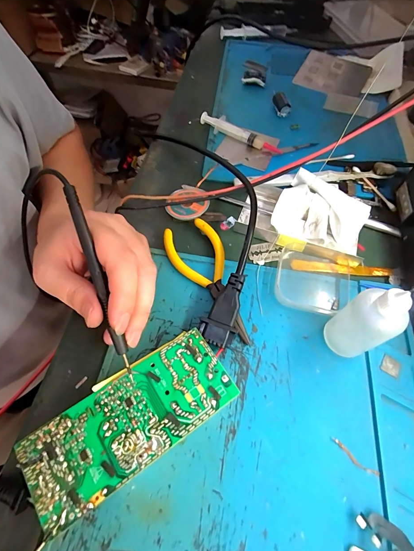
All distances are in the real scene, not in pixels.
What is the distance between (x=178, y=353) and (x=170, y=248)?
0.106m

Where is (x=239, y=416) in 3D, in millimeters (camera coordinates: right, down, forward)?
(24, 104, 209)

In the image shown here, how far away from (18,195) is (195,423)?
23.0cm

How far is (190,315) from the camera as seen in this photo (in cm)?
24.6

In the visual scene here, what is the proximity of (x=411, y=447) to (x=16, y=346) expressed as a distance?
37.2cm

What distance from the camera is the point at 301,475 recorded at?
192 millimetres

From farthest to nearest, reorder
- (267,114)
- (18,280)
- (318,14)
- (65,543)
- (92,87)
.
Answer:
1. (92,87)
2. (318,14)
3. (267,114)
4. (18,280)
5. (65,543)

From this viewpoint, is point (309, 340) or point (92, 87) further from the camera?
point (92, 87)

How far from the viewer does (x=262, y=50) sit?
19.18 inches

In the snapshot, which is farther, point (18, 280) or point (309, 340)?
point (18, 280)

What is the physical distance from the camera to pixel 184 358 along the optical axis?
20.5 cm

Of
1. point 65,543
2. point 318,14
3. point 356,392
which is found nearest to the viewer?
point 65,543

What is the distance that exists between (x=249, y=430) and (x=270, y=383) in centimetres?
3.7

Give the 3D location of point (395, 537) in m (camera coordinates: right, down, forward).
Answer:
(0.116, 0.161, 0.174)

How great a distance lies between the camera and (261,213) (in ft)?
1.008

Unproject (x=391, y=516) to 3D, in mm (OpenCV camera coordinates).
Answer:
(117, 152, 179)

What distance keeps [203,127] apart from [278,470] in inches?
15.06

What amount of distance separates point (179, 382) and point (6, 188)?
0.667 feet

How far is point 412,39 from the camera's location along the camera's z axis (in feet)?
1.434

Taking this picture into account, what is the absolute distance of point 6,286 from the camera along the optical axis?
0.833 ft

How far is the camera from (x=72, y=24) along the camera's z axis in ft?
2.941

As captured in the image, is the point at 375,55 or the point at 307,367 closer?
the point at 307,367

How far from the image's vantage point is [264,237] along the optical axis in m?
0.292
